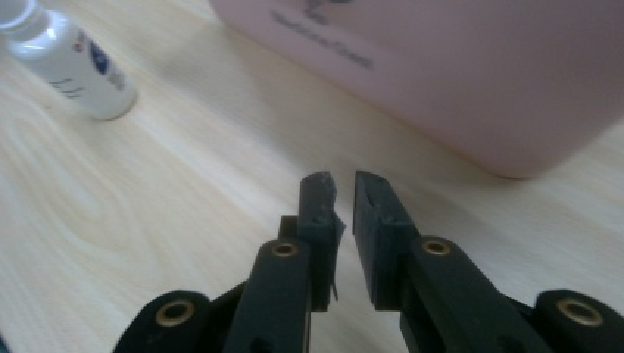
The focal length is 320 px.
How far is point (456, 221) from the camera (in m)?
0.130
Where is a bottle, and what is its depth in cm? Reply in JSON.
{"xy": [69, 66], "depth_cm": 15.1}
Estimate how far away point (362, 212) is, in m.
0.089
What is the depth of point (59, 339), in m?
0.138
